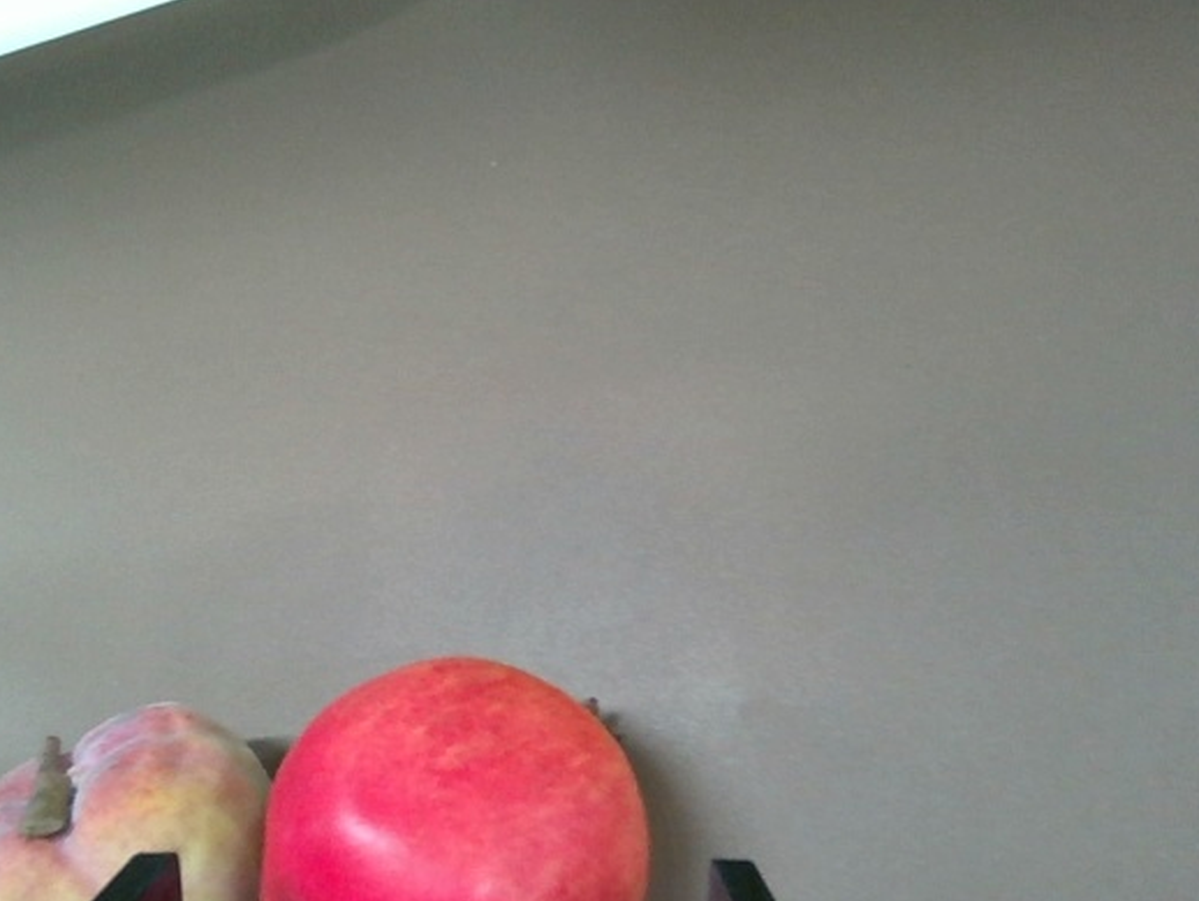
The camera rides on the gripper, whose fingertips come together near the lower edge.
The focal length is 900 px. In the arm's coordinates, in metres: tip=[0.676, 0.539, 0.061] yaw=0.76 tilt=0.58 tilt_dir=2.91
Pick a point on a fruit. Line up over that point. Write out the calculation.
Fruit: pixel (457, 839)
Spot straight below the gripper: (453, 878)
Gap right in the picture ≈ 0.007 m
Gap up in the picture ≈ 0.006 m
Picture right, in the arm's axes = (cos(yaw), sin(yaw)) = (cos(0.76), sin(0.76)) = (0.725, 0.689)
Picture up, in the arm's axes = (-sin(yaw), cos(yaw)) = (-0.689, 0.725)
Move = gap right × picture right + gap up × picture up = 0.007 × (0.725, 0.689) + 0.006 × (-0.689, 0.725) = (0.001, 0.009) m
New position = tip + move = (0.676, 0.539) + (0.001, 0.009) = (0.677, 0.548) m
Distance to move = √(0.001² + 0.009²) = 0.009 m
Already lined up (within 0.02 m)? 0.009 < 0.02, so yes
